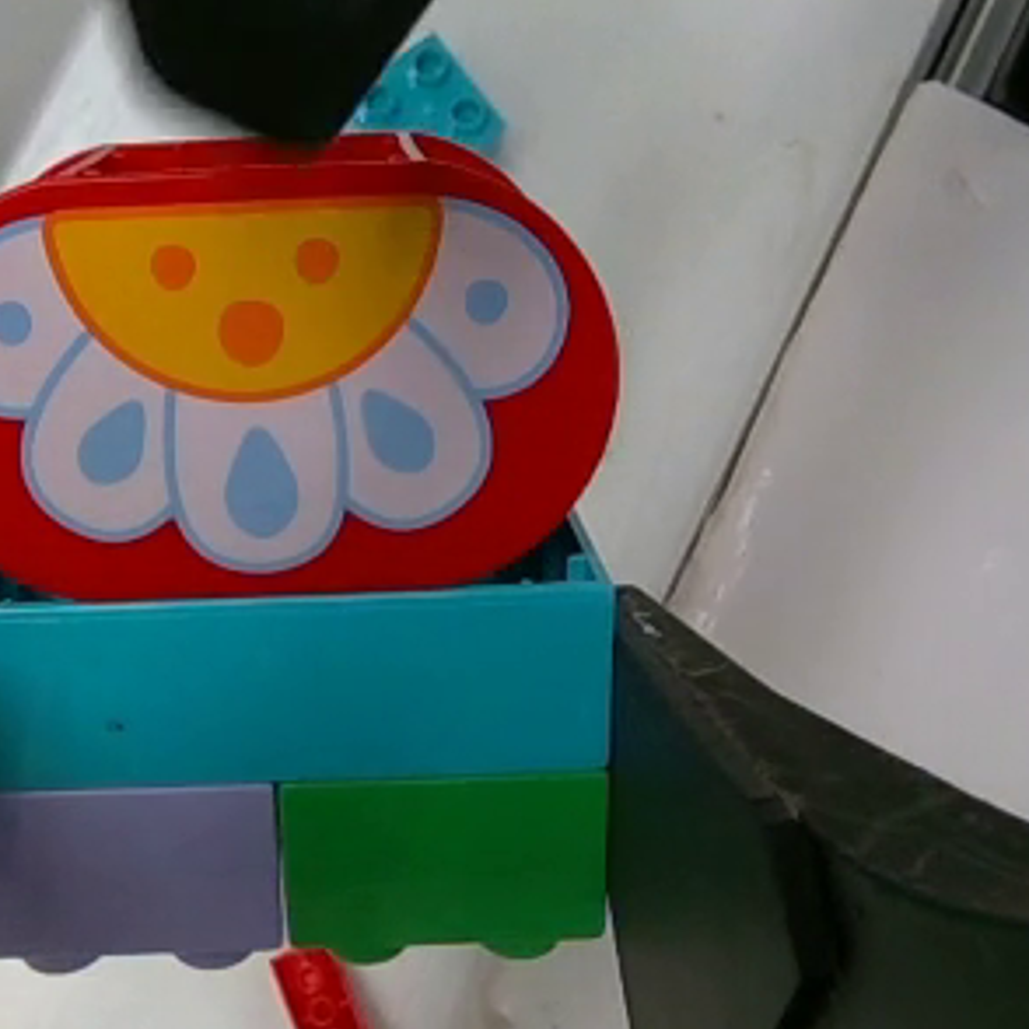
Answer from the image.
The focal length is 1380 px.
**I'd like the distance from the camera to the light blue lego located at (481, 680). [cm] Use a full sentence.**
Looking through the camera, the light blue lego located at (481, 680) is about 12.7 centimeters away.

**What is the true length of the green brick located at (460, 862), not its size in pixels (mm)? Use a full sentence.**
At its longest, the green brick located at (460, 862) measures roughly 31 millimeters.

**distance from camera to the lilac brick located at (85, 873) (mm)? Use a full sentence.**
From where the picture was taken, the lilac brick located at (85, 873) is about 133 millimeters away.

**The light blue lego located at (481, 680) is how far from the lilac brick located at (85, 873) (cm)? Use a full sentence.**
Between the lilac brick located at (85, 873) and the light blue lego located at (481, 680), the distance is 4.3 centimeters.

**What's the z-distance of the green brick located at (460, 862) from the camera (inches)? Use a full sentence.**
Looking through the camera, the green brick located at (460, 862) is about 5.2 inches away.

